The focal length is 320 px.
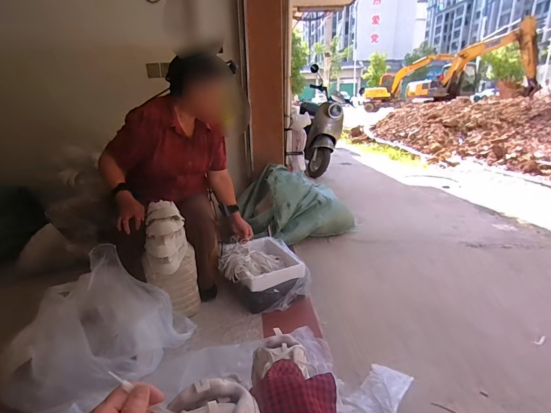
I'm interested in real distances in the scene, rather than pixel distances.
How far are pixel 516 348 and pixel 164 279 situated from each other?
131.7 centimetres

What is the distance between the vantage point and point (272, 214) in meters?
1.76

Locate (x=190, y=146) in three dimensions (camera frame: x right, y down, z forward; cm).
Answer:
(-35.5, -24.9, 128.4)

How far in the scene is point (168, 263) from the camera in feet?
3.54

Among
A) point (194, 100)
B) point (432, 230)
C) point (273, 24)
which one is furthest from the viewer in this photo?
point (432, 230)

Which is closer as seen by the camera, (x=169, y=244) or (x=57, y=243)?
(x=169, y=244)

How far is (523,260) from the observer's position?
6.413 feet

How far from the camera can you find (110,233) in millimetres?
1607

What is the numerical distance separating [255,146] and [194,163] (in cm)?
76.5

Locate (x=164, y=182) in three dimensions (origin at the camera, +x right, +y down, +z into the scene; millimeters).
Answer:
(-446, -96, 1233)

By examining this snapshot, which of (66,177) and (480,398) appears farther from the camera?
(66,177)

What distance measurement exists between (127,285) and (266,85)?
54.98 inches

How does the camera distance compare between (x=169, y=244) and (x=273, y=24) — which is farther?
(x=273, y=24)

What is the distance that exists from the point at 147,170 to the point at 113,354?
64.1 cm

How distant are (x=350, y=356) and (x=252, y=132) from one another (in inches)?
53.92

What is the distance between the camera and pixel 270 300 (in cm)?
125.4

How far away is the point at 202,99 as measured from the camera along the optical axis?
1.27 m

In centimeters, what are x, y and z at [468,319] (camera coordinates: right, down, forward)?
(78.6, 46.0, 134.2)

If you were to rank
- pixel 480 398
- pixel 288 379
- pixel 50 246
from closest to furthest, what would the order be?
pixel 288 379
pixel 480 398
pixel 50 246

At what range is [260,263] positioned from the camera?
1.34m

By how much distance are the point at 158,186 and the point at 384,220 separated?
5.966 feet

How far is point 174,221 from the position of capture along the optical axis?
43.03 inches

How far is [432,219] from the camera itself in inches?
95.13
